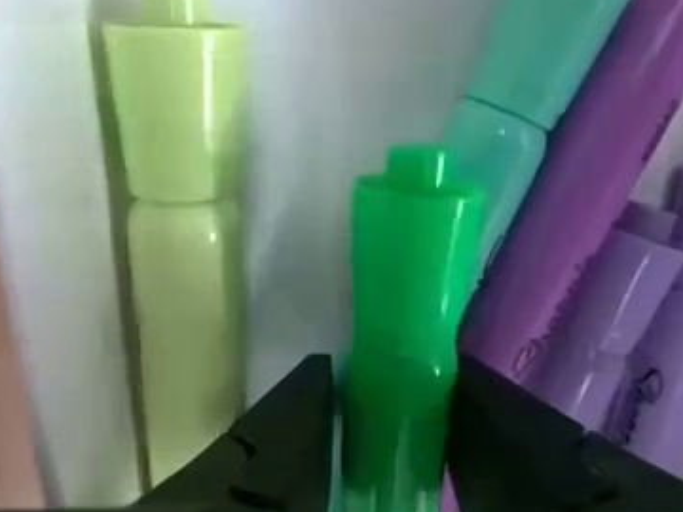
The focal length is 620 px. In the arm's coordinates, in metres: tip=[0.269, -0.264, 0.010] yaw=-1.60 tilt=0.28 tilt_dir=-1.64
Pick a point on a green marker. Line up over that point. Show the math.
Green marker: pixel (399, 291)
Going straight down, the gripper lands at: (389, 378)
Error right in the image ~ -0.006 m
Error up in the image ~ 0.024 m
Image right, in the arm's axes = (cos(yaw), sin(yaw)) = (cos(-1.60), sin(-1.60)) = (-0.029, -1.000)
Image up, in the arm's axes = (-sin(yaw), cos(yaw)) = (1.000, -0.029)
Move = error right * image right + error up * image up = -0.006 * (-0.029, -1.000) + 0.024 * (1.000, -0.029) = (0.024, 0.005) m
Goal = tip + move = (0.269, -0.264) + (0.024, 0.005) = (0.293, -0.259) m
Length of the move = sqrt(0.024**2 + 0.005**2) = 0.025 m
Lined up before moving (within 0.02 m)? 0.025 >= 0.02, so no
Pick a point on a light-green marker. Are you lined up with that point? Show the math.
Light-green marker: pixel (171, 215)
Going straight down, the gripper lands at: (389, 378)
Error right in the image ~ -0.034 m
Error up in the image ~ 0.031 m
Image right, in the arm's axes = (cos(yaw), sin(yaw)) = (cos(-1.60), sin(-1.60)) = (-0.029, -1.000)
Image up, in the arm's axes = (-sin(yaw), cos(yaw)) = (1.000, -0.029)
Move = error right * image right + error up * image up = -0.034 * (-0.029, -1.000) + 0.031 * (1.000, -0.029) = (0.032, 0.033) m
Goal = tip + move = (0.269, -0.264) + (0.032, 0.033) = (0.301, -0.231) m
Length of the move = sqrt(0.032**2 + 0.033**2) = 0.046 m
Lined up (within 0.02 m)? 0.046 >= 0.02, so no
